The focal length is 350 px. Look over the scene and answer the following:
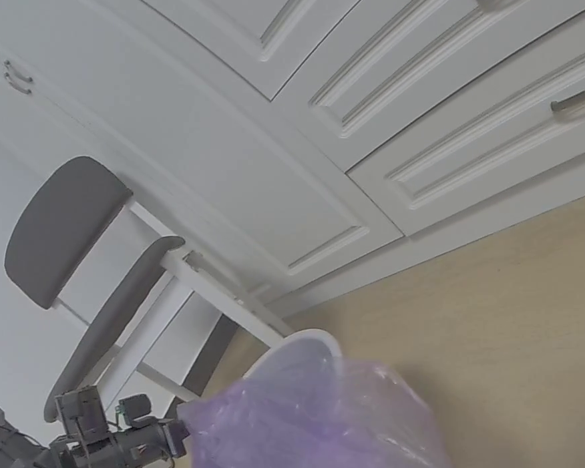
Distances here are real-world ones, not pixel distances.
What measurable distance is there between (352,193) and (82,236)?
0.650 meters

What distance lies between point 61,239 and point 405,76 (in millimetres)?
826

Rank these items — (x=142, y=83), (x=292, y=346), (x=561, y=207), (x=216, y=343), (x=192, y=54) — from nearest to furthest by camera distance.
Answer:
(x=292, y=346) → (x=561, y=207) → (x=192, y=54) → (x=142, y=83) → (x=216, y=343)

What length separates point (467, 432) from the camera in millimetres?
365

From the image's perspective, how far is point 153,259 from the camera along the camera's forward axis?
504 mm

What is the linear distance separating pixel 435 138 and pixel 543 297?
29.1 cm

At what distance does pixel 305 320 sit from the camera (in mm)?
999

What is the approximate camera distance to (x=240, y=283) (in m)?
1.069

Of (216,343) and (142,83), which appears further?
(216,343)

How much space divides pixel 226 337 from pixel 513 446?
1.270 metres

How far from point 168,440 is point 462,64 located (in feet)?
2.077

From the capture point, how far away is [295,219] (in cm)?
79.0

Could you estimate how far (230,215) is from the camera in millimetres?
865

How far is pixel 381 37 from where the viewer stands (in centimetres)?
46.6

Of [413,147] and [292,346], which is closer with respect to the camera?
[292,346]

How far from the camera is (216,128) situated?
2.282 ft

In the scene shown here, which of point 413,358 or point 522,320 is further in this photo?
point 413,358

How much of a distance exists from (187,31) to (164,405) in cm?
121.9

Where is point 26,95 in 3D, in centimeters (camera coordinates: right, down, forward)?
(-71.1, -41.5, 80.6)

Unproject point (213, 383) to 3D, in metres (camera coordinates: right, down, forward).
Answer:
(-0.313, 0.569, 1.240)

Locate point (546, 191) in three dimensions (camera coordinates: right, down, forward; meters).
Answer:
(0.418, -0.090, 0.507)

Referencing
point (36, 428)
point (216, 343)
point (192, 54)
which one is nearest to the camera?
point (192, 54)

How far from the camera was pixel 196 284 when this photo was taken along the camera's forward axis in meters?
0.536
